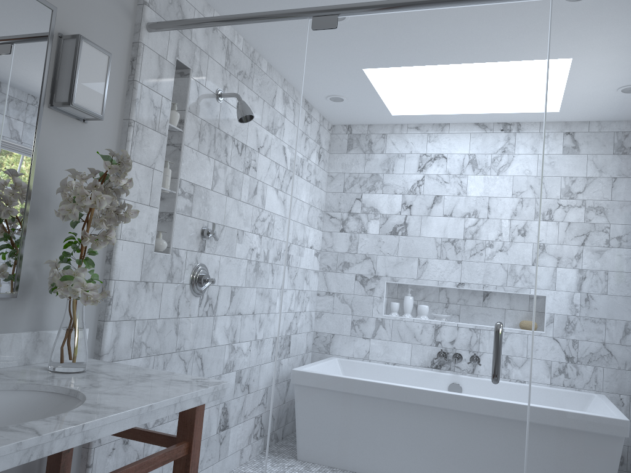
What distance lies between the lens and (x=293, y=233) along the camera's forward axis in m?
6.10

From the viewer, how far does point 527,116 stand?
254 inches

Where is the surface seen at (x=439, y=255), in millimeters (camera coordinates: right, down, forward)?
(1364, 207, 6032)

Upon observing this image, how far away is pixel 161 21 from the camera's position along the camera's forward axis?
2.34m

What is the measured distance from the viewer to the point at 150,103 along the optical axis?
5836 mm

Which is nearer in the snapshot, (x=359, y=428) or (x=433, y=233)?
(x=359, y=428)

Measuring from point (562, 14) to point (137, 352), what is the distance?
5.29m

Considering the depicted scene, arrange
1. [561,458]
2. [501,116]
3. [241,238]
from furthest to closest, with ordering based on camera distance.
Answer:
[501,116] > [241,238] > [561,458]

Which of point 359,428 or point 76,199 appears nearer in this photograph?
point 76,199

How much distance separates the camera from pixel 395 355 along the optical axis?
562 centimetres

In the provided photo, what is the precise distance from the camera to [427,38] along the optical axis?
602 centimetres

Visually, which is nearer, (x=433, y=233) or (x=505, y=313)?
(x=505, y=313)

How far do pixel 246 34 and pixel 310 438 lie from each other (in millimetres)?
4587

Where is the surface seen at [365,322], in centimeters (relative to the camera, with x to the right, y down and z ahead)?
(54, 92, 588)

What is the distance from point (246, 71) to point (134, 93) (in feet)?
14.5

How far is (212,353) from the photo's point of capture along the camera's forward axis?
4868mm

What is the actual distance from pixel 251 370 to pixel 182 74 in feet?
11.0

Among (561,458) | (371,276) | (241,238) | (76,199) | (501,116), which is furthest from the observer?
(501,116)

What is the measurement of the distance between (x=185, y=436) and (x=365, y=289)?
444 cm

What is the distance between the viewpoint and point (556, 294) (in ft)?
18.4

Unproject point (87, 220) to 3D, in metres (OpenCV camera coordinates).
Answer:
(-0.75, -0.05, 1.81)

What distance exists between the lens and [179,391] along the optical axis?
5.35 ft

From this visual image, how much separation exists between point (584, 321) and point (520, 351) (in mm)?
721
